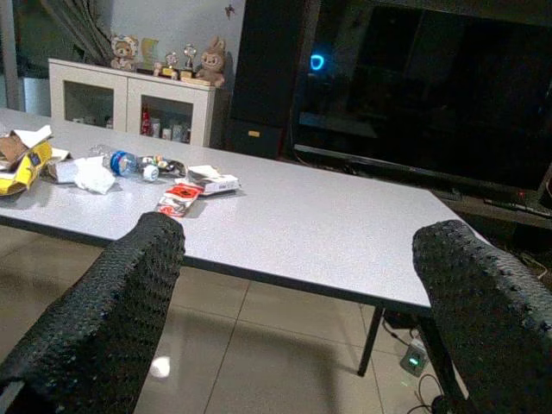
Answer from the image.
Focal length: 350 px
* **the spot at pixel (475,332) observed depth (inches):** 2.9
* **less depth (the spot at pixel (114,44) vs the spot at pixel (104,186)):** spot at pixel (104,186)
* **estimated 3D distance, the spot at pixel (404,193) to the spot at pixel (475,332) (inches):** 38.0
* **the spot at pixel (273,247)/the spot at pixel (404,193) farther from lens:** spot at pixel (404,193)
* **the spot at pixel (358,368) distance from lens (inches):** 51.0
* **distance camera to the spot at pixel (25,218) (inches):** 18.7
